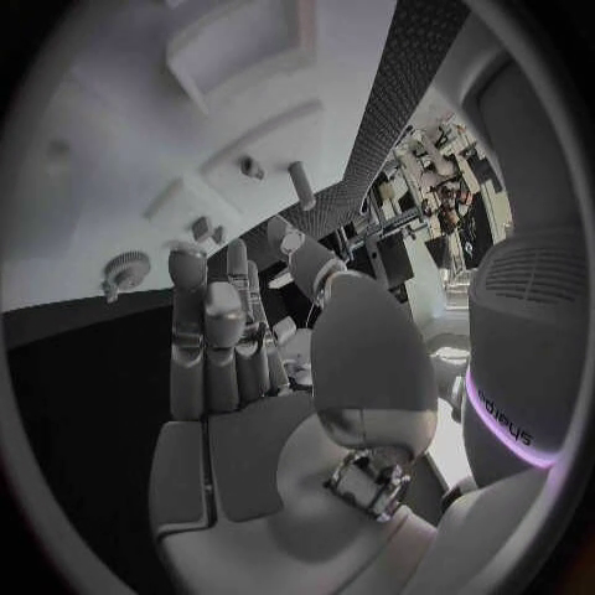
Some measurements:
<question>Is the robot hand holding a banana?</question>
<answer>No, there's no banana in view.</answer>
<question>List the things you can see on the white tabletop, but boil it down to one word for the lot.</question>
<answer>parts</answer>
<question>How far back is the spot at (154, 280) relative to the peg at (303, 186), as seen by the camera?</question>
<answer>about 2.8 inches</answer>
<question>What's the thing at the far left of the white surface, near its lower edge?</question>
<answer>a small gear with ridged teeth</answer>
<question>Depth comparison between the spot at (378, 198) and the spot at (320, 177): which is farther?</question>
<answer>the spot at (378, 198)</answer>
